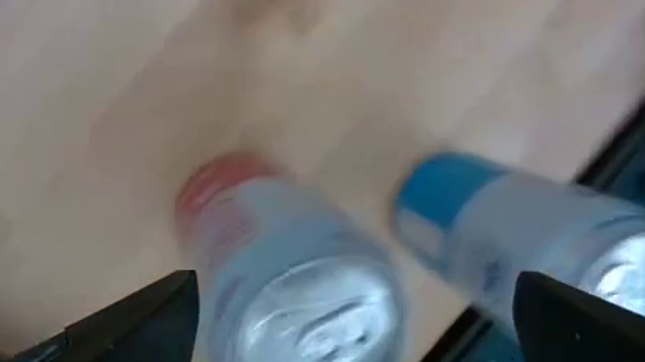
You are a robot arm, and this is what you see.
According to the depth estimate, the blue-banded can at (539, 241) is 18.8cm from the camera.
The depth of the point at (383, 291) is 15.3cm.
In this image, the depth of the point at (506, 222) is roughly 20.4cm.
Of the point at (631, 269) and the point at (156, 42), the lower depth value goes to the point at (631, 269).
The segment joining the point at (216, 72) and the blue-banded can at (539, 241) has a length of 15.4cm.
